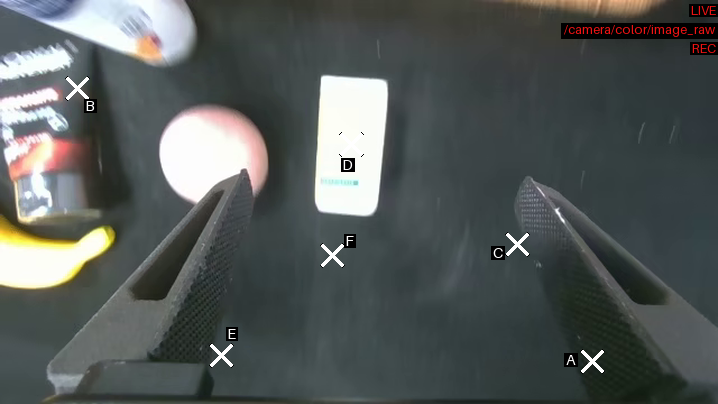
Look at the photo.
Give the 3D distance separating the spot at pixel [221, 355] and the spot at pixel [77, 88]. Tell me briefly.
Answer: Around 22.6 centimetres.
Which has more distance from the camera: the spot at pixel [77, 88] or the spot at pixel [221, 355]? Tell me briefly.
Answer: The spot at pixel [221, 355], by depth.
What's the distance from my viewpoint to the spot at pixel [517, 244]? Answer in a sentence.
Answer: It's 27.0 centimetres away.
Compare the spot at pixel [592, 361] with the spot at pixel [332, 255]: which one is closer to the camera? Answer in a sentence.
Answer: The spot at pixel [592, 361] sits closer.
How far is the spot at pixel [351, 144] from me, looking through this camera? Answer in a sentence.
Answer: The spot at pixel [351, 144] sits about 22.5 centimetres away.
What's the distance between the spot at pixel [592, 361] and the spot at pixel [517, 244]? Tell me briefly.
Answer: About 19.6 centimetres apart.
